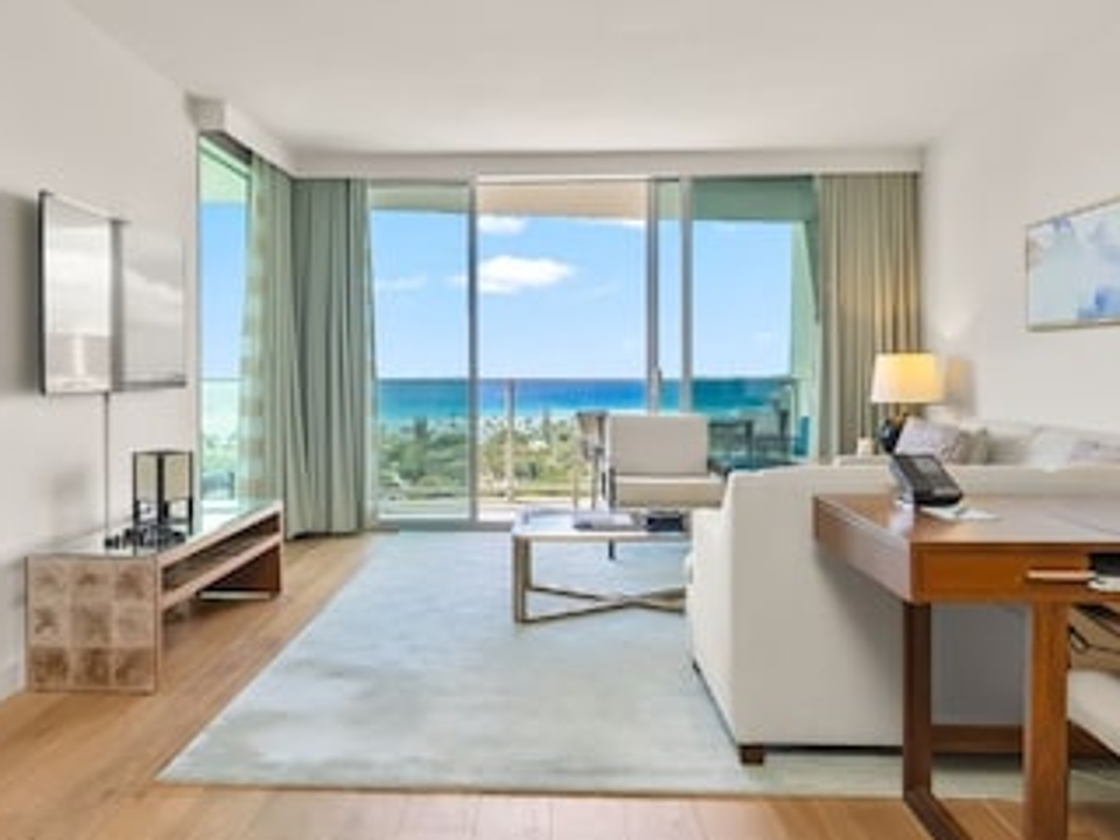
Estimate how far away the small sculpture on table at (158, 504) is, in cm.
399.8
